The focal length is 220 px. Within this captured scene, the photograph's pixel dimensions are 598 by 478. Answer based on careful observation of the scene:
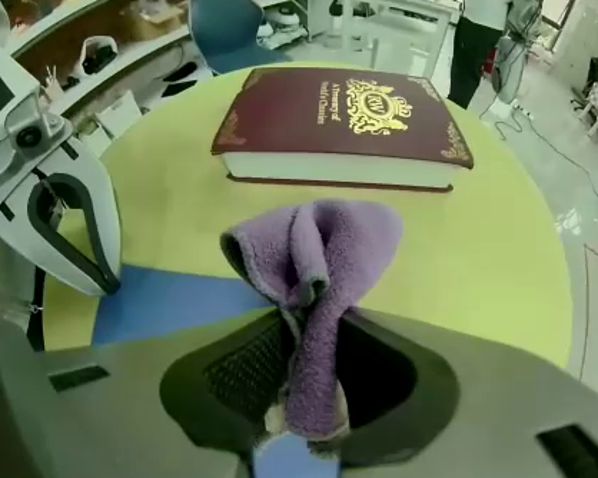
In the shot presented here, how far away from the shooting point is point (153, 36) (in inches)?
35.81

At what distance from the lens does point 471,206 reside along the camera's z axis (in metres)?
0.177

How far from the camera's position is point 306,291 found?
97 millimetres

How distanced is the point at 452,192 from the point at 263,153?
187 mm

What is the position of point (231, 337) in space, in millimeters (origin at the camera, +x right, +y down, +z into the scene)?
(-25, 37, 78)

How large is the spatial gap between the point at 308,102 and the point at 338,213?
0.137 m

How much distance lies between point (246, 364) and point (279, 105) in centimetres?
20.4

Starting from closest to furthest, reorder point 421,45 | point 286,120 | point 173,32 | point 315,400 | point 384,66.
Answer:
point 315,400 < point 286,120 < point 421,45 < point 173,32 < point 384,66

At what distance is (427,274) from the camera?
158mm

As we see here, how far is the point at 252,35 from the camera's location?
0.965 metres

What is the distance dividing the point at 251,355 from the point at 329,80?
0.253 meters

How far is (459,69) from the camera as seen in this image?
0.855 m

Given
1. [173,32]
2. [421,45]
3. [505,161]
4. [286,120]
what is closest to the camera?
[286,120]

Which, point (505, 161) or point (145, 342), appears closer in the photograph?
point (145, 342)

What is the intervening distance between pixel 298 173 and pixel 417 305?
147 millimetres

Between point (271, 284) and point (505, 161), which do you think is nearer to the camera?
point (271, 284)

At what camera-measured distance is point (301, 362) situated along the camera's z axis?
99 millimetres

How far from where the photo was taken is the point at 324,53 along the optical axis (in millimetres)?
1883

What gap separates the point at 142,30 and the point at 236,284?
6.038 feet

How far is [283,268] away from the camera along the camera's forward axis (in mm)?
106

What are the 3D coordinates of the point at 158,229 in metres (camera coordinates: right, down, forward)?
(-0.136, -0.005, 0.191)

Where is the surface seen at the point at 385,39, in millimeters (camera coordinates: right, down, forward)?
(487, -1115, 846)

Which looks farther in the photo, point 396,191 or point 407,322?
point 396,191
